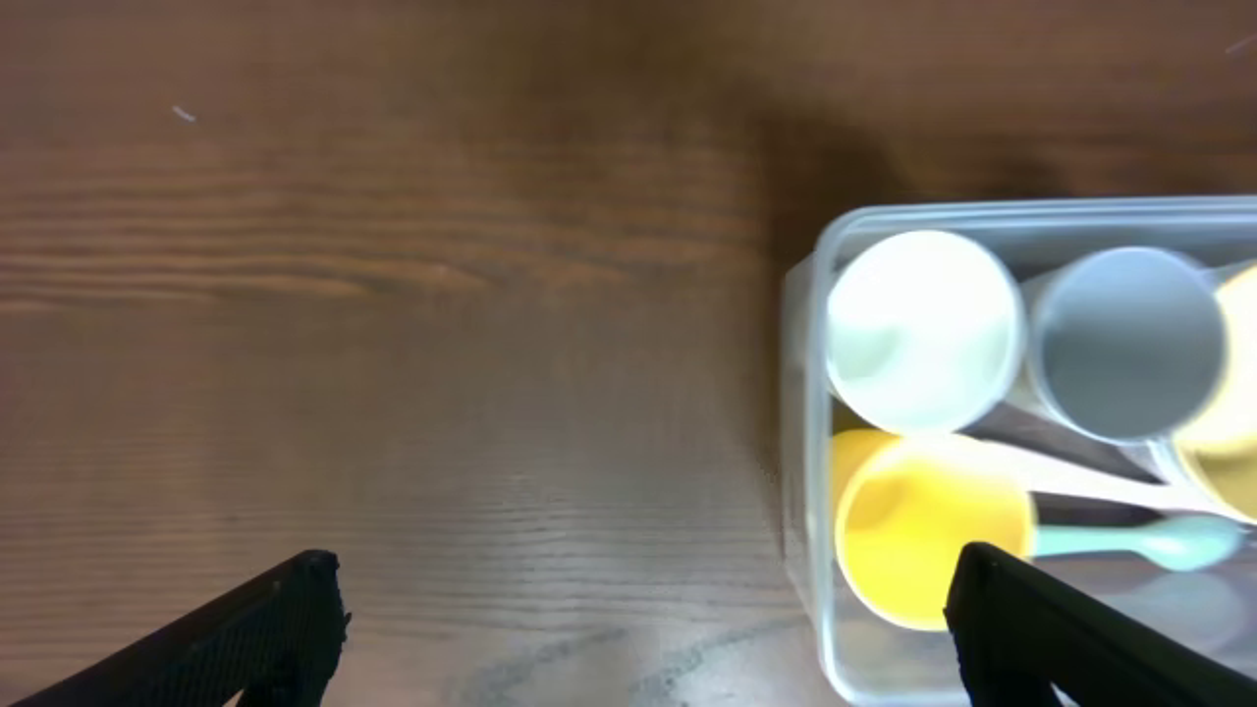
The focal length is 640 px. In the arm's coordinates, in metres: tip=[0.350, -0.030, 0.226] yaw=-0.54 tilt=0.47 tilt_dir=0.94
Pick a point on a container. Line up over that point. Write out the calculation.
Container: at (888, 664)
Going straight down, the gripper lands at: (611, 426)
Error right in the image ≈ 0.110 m
Error up in the image ≈ -0.087 m
Image right, in the arm's axes = (cos(yaw), sin(yaw)) = (cos(-0.54), sin(-0.54)) = (0.858, -0.514)
Image up, in the arm's axes = (-sin(yaw), cos(yaw)) = (0.514, 0.858)
Move = error right × image right + error up × image up = 0.110 × (0.858, -0.514) + (-0.087) × (0.514, 0.858) = (0.050, -0.131) m
Target = tip + move = (0.350, -0.030) + (0.050, -0.131) = (0.400, -0.161) m
Distance to move = √(0.050² + (-0.131)²) = 0.140 m
Already lined up (within 0.02 m)? 0.140 ≥ 0.02, so no
